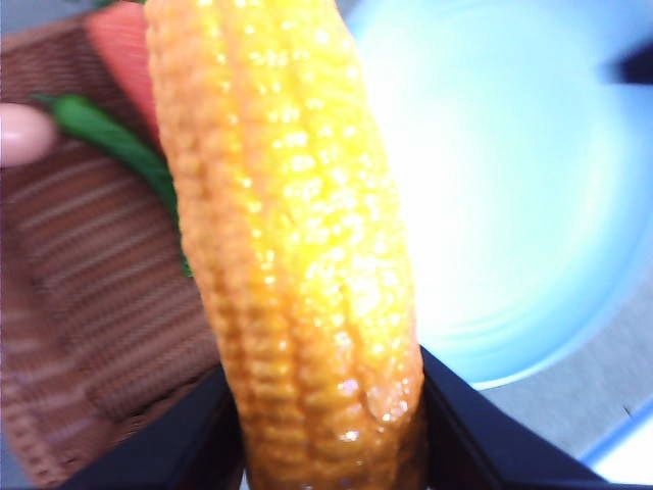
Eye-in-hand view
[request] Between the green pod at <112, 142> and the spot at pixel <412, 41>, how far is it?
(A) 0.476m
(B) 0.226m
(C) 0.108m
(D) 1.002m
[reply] (B) 0.226m
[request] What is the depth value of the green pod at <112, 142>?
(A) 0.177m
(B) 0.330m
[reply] (B) 0.330m
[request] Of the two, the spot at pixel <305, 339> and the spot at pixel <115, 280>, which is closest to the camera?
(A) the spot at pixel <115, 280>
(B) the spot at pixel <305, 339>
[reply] (B) the spot at pixel <305, 339>
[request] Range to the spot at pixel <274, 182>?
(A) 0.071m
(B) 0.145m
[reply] (A) 0.071m
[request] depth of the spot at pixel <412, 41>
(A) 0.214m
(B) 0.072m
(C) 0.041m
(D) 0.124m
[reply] (A) 0.214m
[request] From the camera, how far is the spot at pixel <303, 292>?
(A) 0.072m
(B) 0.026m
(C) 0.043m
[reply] (A) 0.072m
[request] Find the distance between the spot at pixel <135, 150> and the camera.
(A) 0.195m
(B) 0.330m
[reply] (B) 0.330m
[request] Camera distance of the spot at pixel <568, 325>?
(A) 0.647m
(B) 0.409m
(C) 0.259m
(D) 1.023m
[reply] (C) 0.259m
